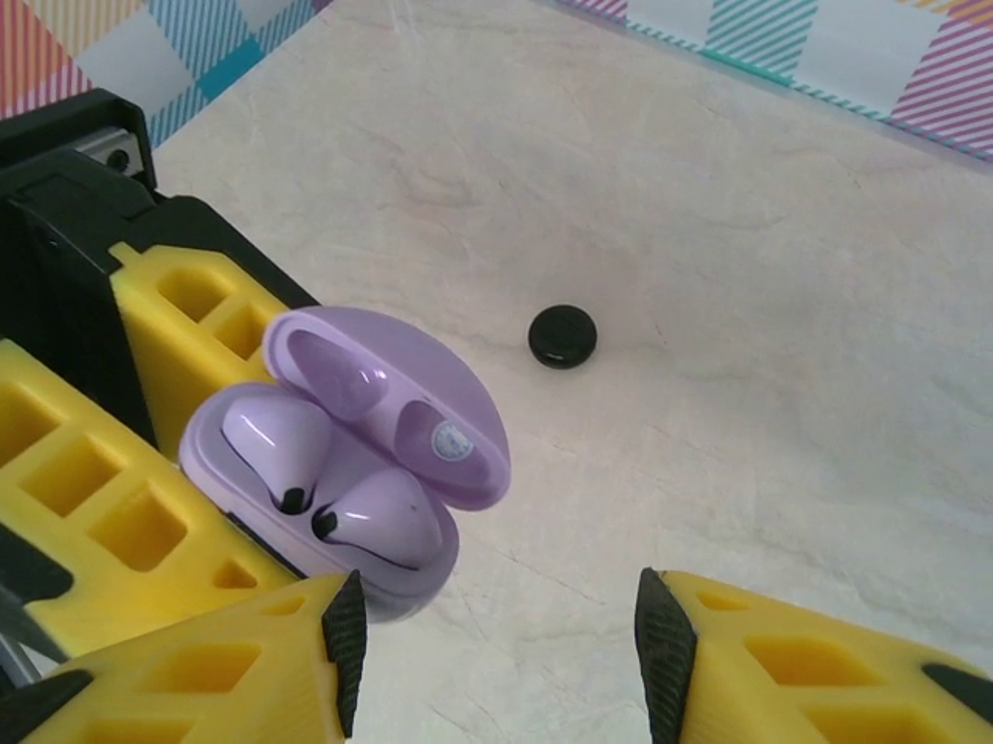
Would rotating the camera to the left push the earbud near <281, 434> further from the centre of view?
no

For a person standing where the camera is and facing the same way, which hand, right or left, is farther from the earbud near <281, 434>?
right

